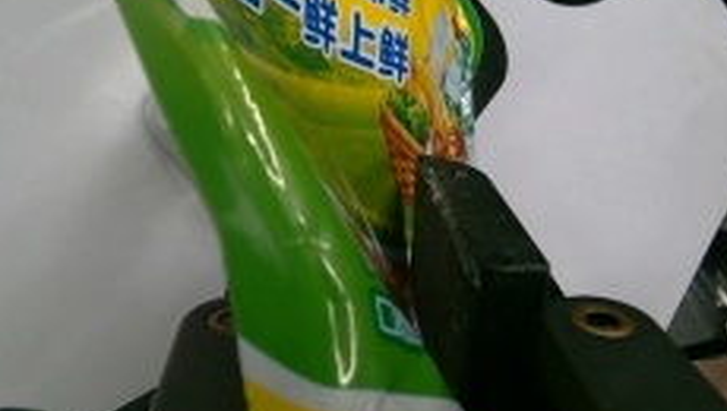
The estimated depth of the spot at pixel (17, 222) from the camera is 0.199 metres.
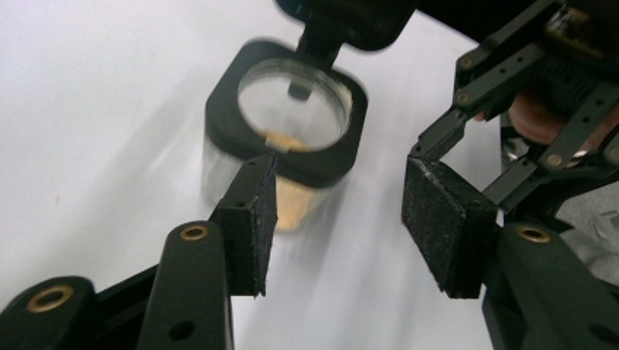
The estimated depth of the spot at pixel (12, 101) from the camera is 0.194 metres.
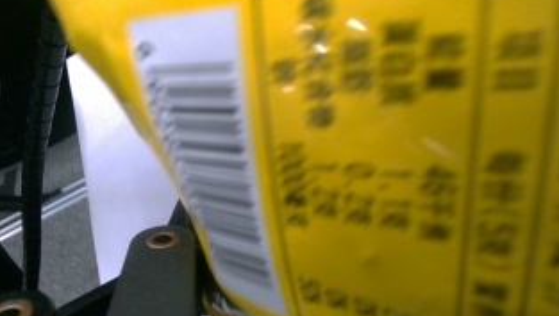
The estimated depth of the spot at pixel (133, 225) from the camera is 0.219 metres.
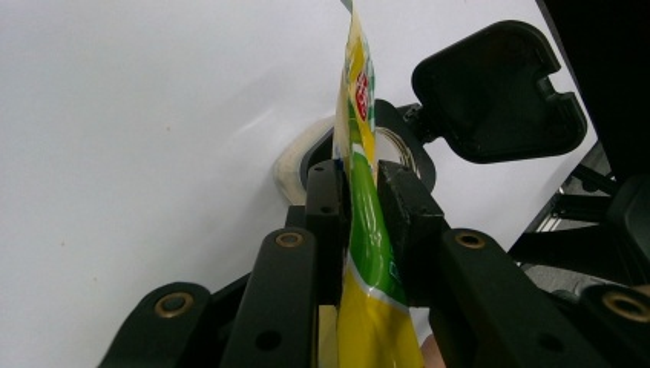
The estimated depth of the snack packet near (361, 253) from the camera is 0.081 metres.
